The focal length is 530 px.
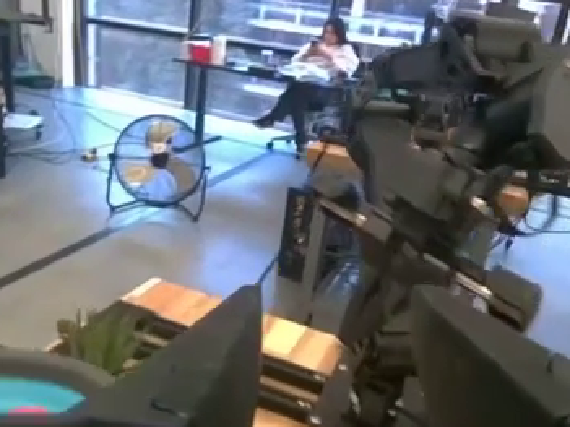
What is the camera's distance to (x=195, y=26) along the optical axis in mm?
4809

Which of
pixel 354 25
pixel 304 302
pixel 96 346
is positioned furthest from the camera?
pixel 354 25

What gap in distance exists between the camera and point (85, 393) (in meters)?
0.31

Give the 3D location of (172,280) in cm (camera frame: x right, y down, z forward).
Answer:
(-52.7, 31.4, 249.6)

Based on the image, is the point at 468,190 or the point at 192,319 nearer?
the point at 468,190

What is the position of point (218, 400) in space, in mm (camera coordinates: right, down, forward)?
(-8, 24, 66)

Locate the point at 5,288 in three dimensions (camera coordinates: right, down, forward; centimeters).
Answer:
(-119.0, 31.9, 225.8)

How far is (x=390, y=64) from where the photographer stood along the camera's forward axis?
0.56 m

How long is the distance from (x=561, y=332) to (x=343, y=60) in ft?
7.48

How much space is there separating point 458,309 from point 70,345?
54.0 centimetres

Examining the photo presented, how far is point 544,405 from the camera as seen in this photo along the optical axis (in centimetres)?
6.0

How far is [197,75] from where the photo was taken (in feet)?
13.90

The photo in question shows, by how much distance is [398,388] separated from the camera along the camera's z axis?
552 mm

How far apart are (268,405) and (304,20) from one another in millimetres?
4264

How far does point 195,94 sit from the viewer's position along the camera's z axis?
4.38m

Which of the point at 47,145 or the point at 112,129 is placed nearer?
the point at 47,145

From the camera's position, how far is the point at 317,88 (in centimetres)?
371.1

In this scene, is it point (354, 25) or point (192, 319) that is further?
point (354, 25)

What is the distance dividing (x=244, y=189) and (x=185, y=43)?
118.7cm

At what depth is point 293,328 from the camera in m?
0.77

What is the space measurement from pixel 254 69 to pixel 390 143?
350.5 centimetres

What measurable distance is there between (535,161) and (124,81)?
5.37 metres

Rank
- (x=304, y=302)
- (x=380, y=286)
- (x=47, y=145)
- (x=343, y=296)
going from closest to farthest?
(x=380, y=286), (x=304, y=302), (x=343, y=296), (x=47, y=145)
